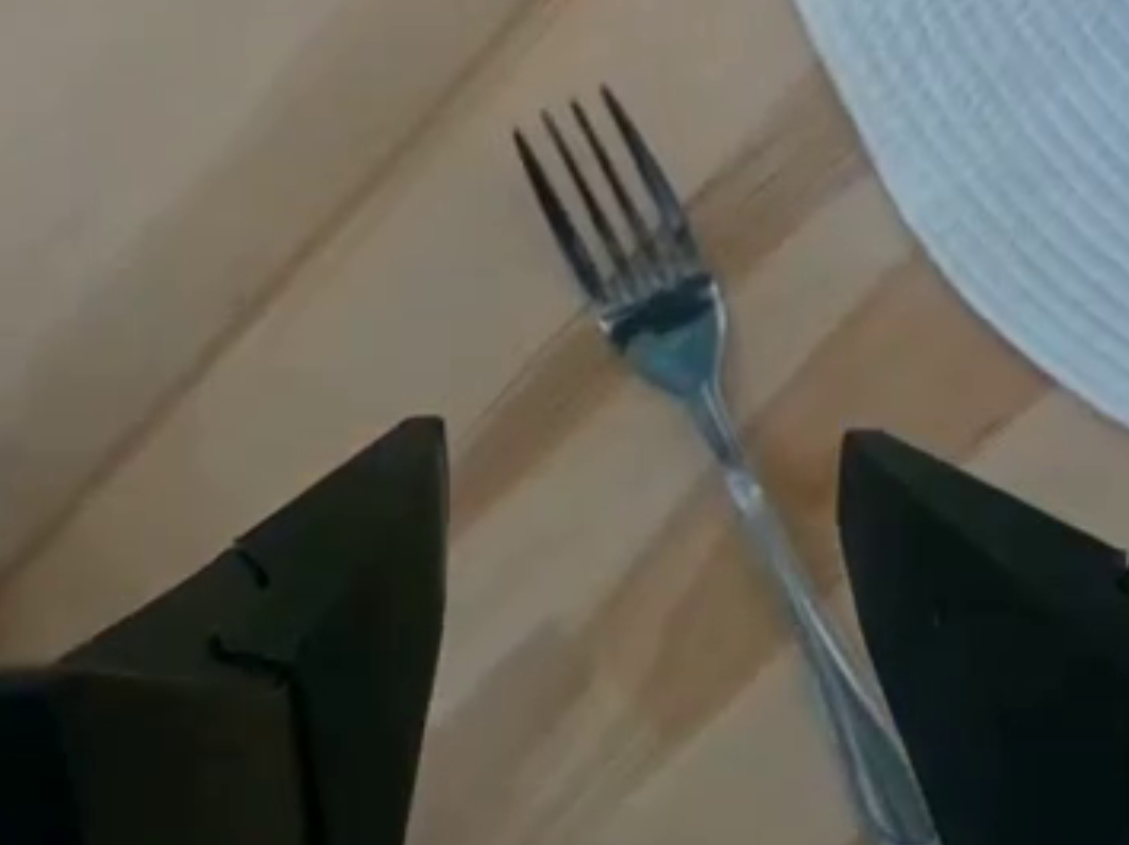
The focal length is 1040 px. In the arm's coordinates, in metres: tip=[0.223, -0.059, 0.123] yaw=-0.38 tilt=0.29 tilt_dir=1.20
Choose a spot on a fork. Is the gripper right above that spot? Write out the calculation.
Fork: at (655, 294)
Spot straight below the gripper: (608, 350)
Error right in the image ≈ 0.011 m
Error up in the image ≈ 0.013 m
Image right, in the arm's axes = (cos(yaw), sin(yaw)) = (cos(-0.38), sin(-0.38)) = (0.929, -0.371)
Image up, in the arm's axes = (-sin(yaw), cos(yaw)) = (0.371, 0.929)
Move = error right × image right + error up × image up = 0.011 × (0.929, -0.371) + 0.013 × (0.371, 0.929) = (0.015, 0.008) m
Goal = tip + move = (0.223, -0.059) + (0.015, 0.008) = (0.238, -0.051) m
Distance to move = √(0.015² + 0.008²) = 0.017 m
Lined up (within 0.02 m)? 0.017 < 0.02, so yes
